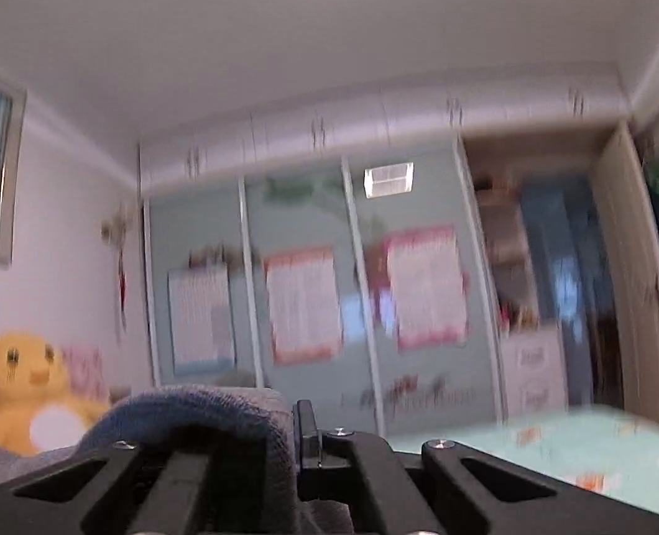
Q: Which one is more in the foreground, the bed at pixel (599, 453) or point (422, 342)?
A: The bed at pixel (599, 453).
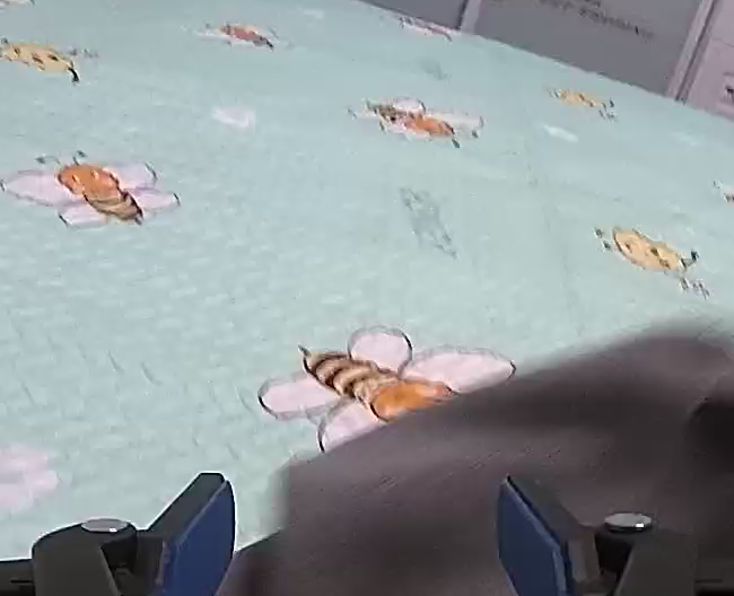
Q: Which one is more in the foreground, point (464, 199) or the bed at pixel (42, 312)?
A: The bed at pixel (42, 312).
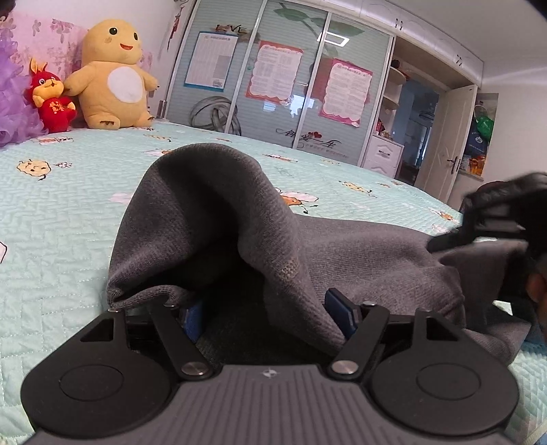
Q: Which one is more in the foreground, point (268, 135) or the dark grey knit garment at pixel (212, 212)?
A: The dark grey knit garment at pixel (212, 212).
